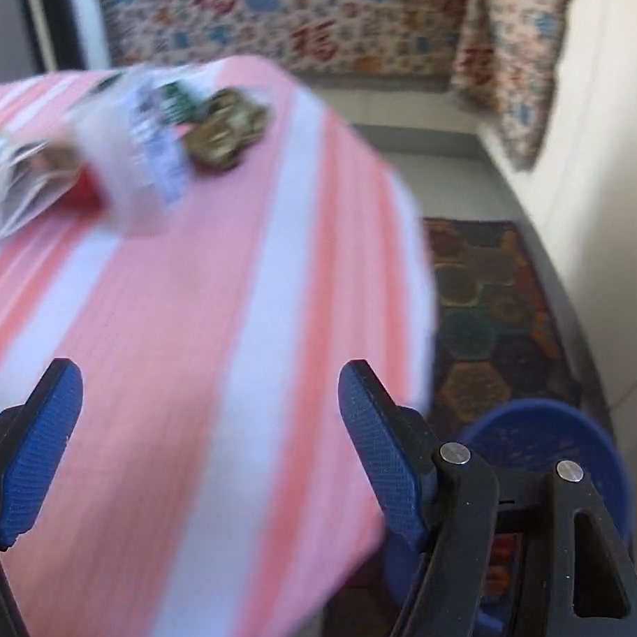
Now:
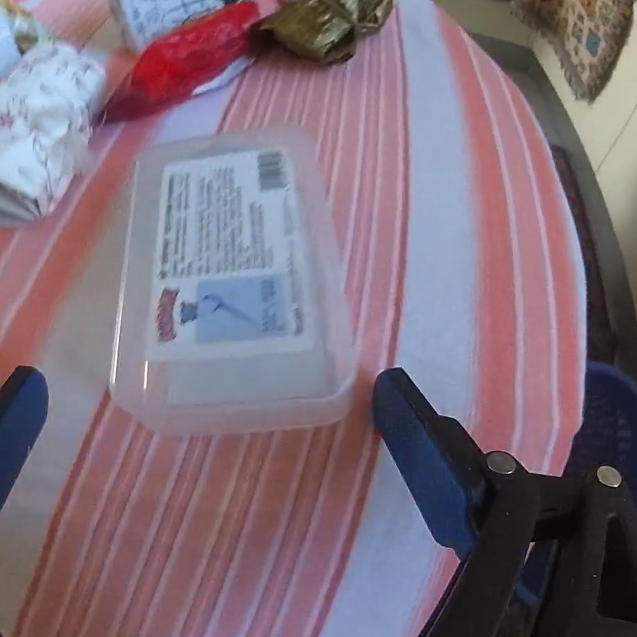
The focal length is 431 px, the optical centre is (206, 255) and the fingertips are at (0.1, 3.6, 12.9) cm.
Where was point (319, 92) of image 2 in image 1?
[215, 191]
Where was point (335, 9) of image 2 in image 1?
[229, 127]
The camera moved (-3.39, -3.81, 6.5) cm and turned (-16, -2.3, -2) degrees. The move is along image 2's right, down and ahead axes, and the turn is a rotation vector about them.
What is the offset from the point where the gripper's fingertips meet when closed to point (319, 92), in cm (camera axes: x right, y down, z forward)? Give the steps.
Match in image 1: (215, 191)
Lens distortion: too large to triangulate
Depth by eye ≈ 18.6 cm
Right of the camera ≈ 5.3 cm
Down from the camera ≈ -7.6 cm
From the fingertips = (right, down, depth) − fingertips = (5.3, -7.6, 18.6) − (0.1, 3.6, 12.9) = (5.2, -11.2, 5.7) cm
Between the fingers? no
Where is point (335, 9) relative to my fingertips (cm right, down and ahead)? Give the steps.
Match in image 1: (229, 127)
Lens distortion: too large to triangulate
Depth by eye ≈ 18.4 cm
Right of the camera ≈ 6.5 cm
Down from the camera ≈ -12.4 cm
From the fingertips = (right, down, depth) − fingertips = (6.5, -12.4, 18.4) − (0.1, 3.6, 12.9) = (6.4, -16.0, 5.5) cm
Between the fingers? no
